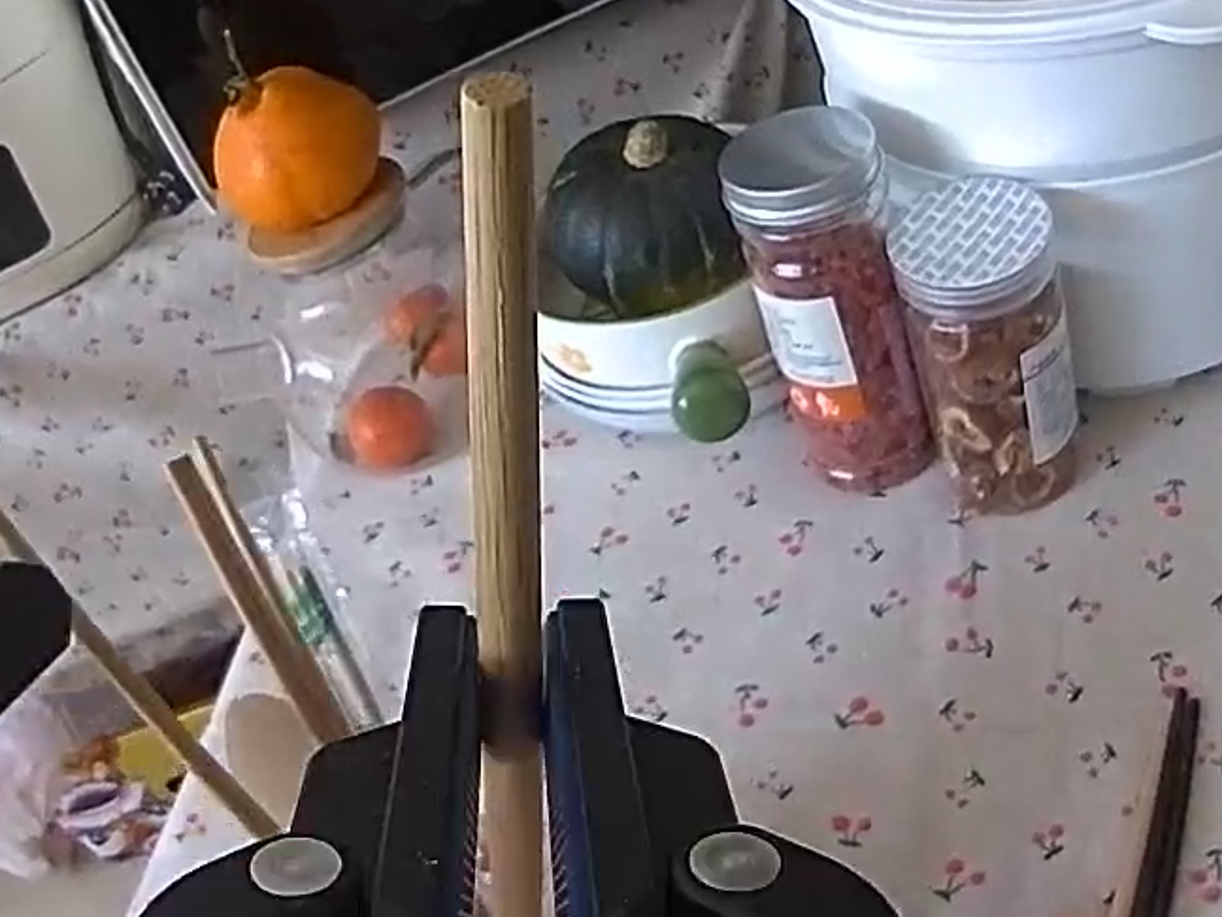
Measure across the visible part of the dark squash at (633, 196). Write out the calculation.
Real size ≈ 8.6 cm
Edges: (624, 124), (650, 316)
Apparent size = √((650 - 624)² + (316 - 124)²) = 194 px
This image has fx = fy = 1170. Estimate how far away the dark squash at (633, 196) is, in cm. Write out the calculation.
Depth = focal length · real size / apparent size = 1170 · 8.6 / 194 = 51.9 cm
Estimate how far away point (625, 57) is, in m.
0.69
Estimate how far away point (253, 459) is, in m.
0.74
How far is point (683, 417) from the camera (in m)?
0.44
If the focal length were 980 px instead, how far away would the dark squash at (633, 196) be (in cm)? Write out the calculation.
Depth = focal length · real size / apparent size = 980 · 8.6 / 194 = 43.4 cm
